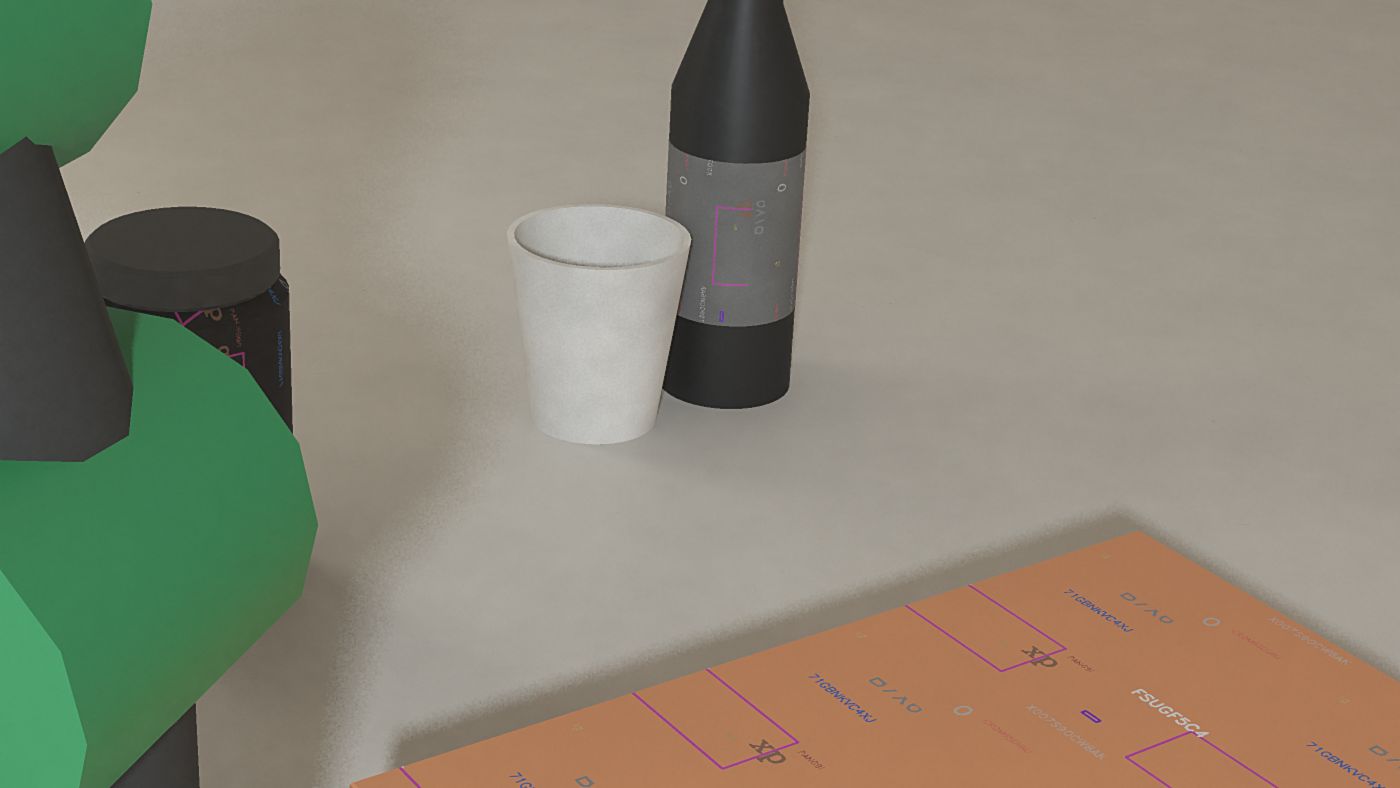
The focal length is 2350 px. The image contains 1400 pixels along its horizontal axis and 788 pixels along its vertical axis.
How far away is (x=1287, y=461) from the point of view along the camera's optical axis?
1022mm

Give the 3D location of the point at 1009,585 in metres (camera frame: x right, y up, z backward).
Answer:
(0.104, -0.064, -0.790)

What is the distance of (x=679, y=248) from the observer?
1004mm

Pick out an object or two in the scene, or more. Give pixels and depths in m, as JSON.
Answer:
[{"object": "cup", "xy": [596, 316], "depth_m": 0.970}]

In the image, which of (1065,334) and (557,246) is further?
(1065,334)

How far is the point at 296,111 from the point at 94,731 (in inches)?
39.26

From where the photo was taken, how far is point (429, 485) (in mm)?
962

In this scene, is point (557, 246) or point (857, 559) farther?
point (557, 246)

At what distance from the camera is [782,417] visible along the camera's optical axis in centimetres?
103.8

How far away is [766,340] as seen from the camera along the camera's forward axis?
1.035 m

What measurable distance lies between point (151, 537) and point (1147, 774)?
0.345 meters

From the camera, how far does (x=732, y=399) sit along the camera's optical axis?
1.042 meters

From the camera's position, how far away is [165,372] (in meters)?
0.487

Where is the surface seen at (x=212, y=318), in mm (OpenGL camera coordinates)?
(-168, 26, -809)

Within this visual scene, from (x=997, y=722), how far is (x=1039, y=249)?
56.8cm

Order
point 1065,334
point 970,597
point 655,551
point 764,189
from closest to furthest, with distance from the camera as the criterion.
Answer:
point 970,597
point 655,551
point 764,189
point 1065,334

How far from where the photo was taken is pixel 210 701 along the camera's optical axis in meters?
0.807

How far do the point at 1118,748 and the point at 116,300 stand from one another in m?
0.369
